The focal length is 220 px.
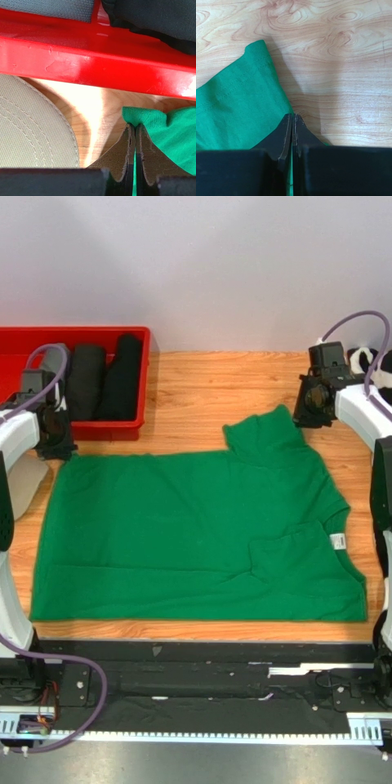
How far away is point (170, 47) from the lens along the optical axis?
11.5cm

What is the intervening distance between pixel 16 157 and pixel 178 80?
0.13m

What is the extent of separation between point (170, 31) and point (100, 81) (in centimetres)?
4.3

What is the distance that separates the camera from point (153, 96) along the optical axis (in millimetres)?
165

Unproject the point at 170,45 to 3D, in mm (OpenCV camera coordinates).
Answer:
(40, -29, 115)

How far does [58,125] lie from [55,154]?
0.02 meters

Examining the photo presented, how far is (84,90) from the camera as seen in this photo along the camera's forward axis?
16.9cm

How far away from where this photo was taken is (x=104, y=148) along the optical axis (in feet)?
0.60

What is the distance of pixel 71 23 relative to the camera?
13.2 centimetres

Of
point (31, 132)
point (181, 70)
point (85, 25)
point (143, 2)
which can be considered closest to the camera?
point (181, 70)

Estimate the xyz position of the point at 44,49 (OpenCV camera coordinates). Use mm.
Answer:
(-19, -17, 83)

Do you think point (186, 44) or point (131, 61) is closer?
point (131, 61)

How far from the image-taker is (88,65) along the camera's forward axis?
0.275 feet

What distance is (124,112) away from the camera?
167 mm

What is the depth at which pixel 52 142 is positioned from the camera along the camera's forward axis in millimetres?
160

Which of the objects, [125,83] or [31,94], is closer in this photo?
[125,83]

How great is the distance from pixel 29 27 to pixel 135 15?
51mm

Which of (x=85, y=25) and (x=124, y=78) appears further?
(x=85, y=25)

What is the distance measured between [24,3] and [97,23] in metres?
0.05

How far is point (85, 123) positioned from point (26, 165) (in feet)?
0.17

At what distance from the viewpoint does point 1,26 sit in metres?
0.10

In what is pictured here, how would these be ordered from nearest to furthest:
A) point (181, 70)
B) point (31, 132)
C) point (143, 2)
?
1. point (181, 70)
2. point (143, 2)
3. point (31, 132)

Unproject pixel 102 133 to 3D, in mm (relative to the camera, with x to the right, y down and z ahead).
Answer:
(4, 29, 180)
